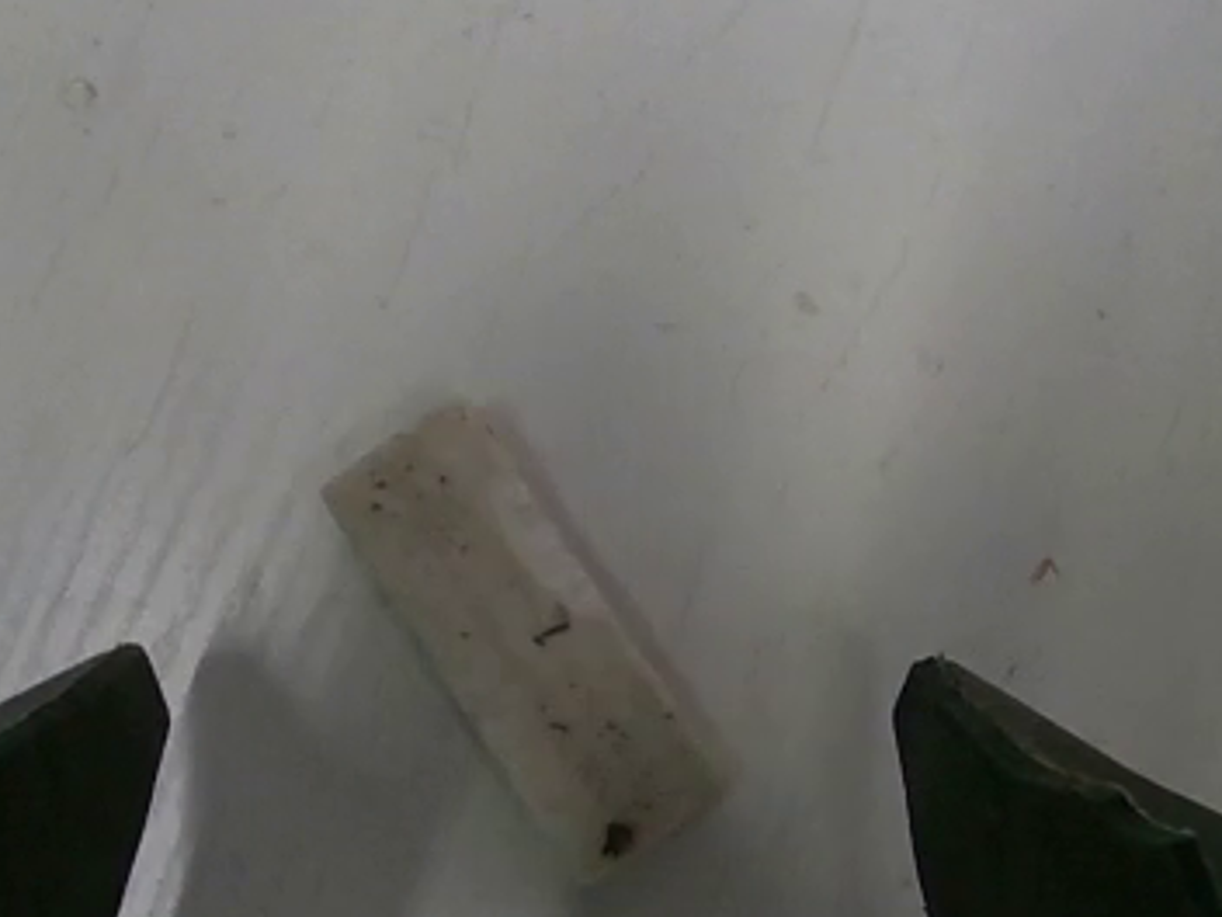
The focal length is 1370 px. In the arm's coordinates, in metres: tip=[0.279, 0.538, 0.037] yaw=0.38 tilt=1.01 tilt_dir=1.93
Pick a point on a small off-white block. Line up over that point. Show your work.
Small off-white block: pixel (602, 745)
Spot straight below the gripper: (527, 689)
Offset right in the image: about 0.009 m
Offset up in the image: about -0.006 m
Image right, in the arm's axes = (cos(yaw), sin(yaw)) = (cos(0.38), sin(0.38)) = (0.929, 0.371)
Image up, in the arm's axes = (-sin(yaw), cos(yaw)) = (-0.371, 0.929)
Move = offset right * image right + offset up * image up = 0.009 * (0.929, 0.371) + (-0.006) * (-0.371, 0.929) = (0.011, -0.002) m
Goal = tip + move = (0.279, 0.538) + (0.011, -0.002) = (0.290, 0.536) m
Length of the move = sqrt(0.011^2 + (-0.002)^2) = 0.011 m
Lined up to begin with (within 0.02 m)? 0.011 < 0.02, so yes
